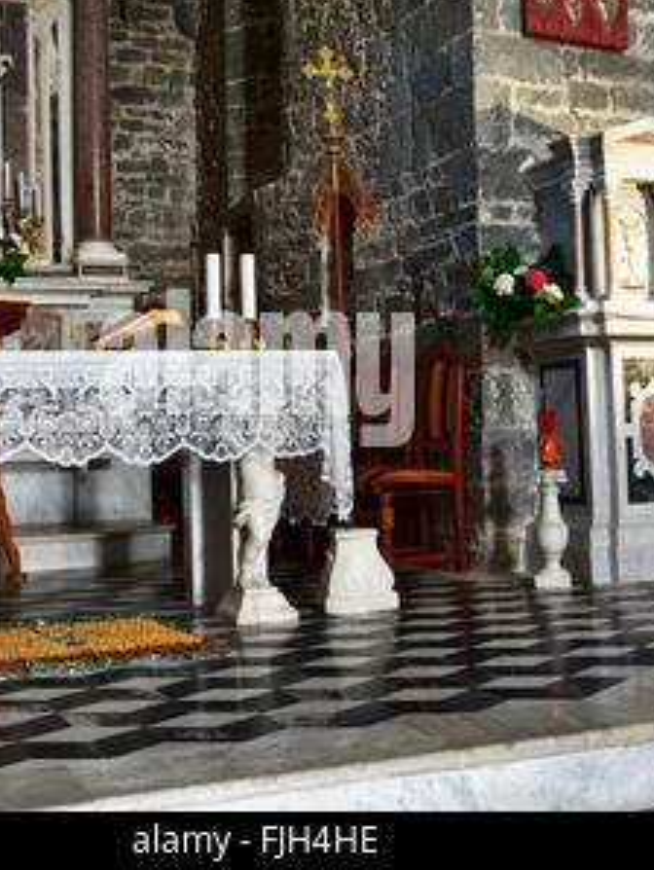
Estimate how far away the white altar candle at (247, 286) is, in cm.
441.0
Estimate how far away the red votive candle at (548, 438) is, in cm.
526.6
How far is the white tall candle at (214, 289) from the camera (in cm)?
434.4
